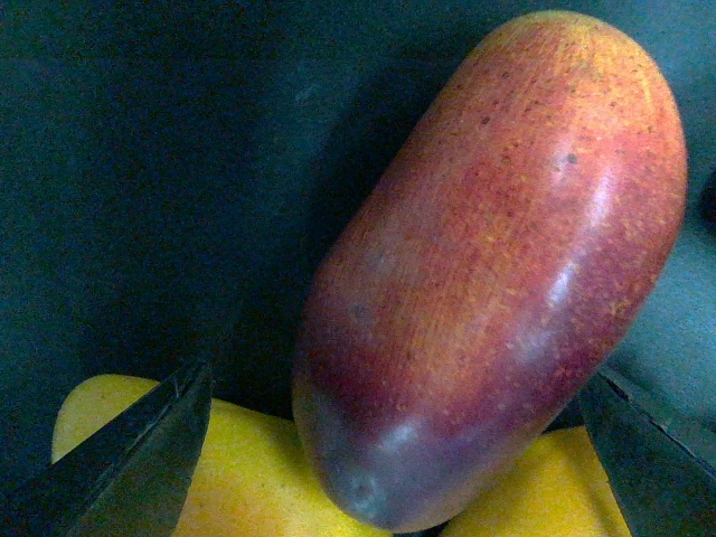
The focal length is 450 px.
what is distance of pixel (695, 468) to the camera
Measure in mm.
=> 69 millimeters
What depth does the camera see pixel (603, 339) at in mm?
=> 75 millimeters
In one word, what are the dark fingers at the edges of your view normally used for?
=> Gripping
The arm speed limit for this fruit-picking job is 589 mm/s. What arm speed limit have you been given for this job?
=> 589 mm/s
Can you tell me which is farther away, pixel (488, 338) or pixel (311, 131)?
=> pixel (311, 131)
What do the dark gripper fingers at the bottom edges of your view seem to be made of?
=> Dark plastic or rubber
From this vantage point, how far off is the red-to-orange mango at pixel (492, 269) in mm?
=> 70 millimeters
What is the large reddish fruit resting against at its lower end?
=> Its lower end is next to the yellow fruits at the bottom of the view.
